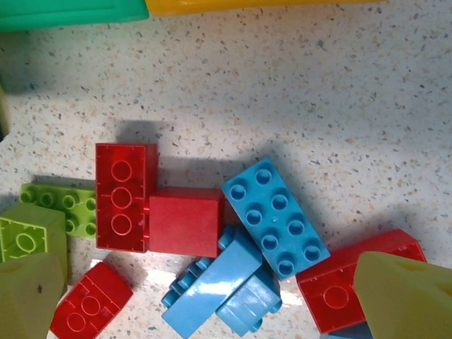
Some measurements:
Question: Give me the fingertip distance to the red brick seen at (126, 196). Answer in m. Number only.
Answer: 0.100

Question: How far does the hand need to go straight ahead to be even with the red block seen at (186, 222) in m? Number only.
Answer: 0.063

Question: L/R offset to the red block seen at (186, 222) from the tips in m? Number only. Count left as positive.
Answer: +0.011

